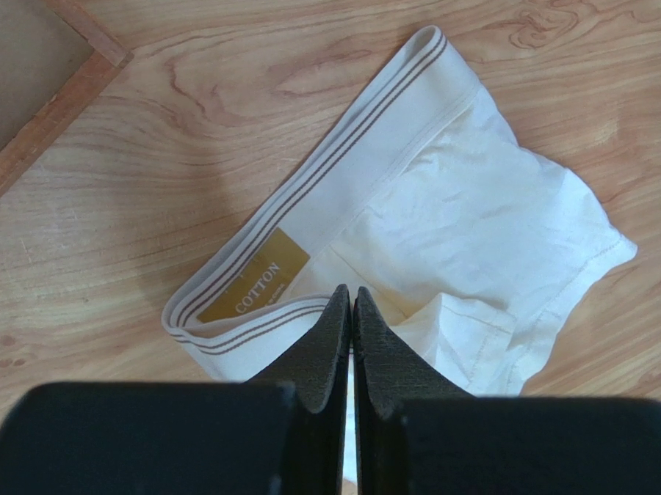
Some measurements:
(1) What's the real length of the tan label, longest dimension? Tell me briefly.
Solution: Tip to tip, the tan label measures about 48 mm.
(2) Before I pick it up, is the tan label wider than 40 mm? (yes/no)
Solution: no
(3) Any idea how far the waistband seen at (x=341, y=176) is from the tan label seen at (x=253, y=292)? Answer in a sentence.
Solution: Going straight from the waistband to the tan label covers 72 mm.
